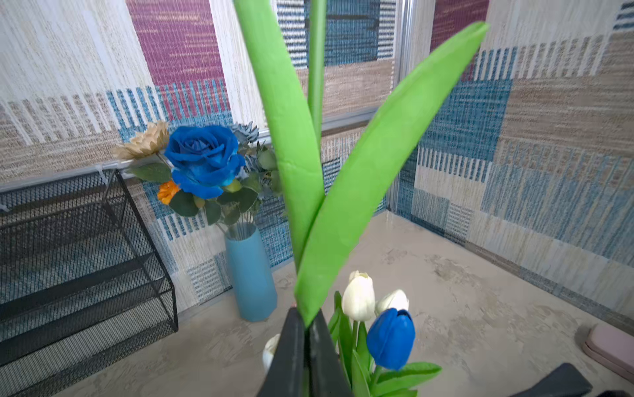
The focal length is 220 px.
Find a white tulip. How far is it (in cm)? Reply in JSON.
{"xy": [357, 301], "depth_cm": 21.2}
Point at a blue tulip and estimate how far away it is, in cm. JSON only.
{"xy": [390, 334], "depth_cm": 16.9}
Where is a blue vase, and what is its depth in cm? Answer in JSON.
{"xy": [247, 258], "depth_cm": 46.5}
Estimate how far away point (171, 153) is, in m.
0.192
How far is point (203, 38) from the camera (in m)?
0.433
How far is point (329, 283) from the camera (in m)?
0.079
